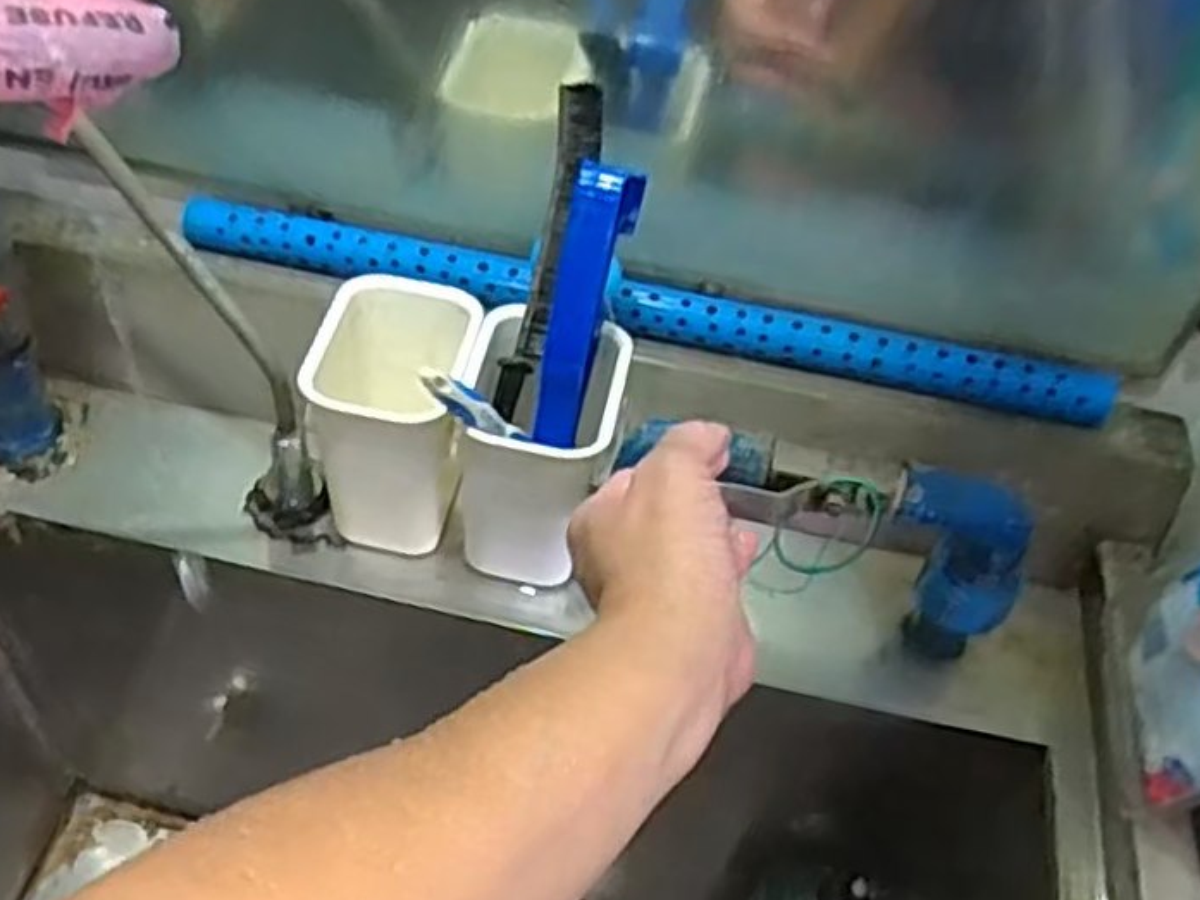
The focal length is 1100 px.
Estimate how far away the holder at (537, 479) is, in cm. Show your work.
Endpoints: (522, 305), (483, 575)
Actual size ≈ 13.3 cm
Size in the image = √((522 - 483)² + (575 - 305)²) = 273 px
Distance = focal length · actual size / size in the image = 1100 · 13.3 / 273 = 53.6 cm
